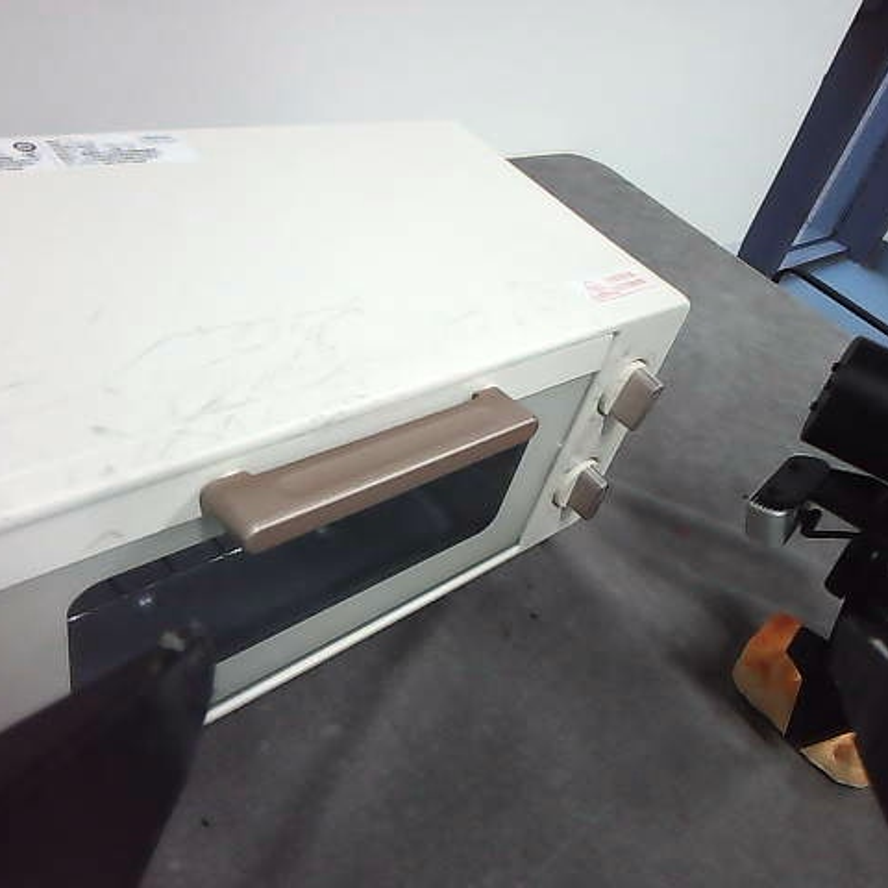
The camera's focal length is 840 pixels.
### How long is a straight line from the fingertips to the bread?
42.1 cm

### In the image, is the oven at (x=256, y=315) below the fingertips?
no

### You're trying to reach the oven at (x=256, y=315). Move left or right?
left

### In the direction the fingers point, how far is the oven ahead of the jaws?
21.5 cm

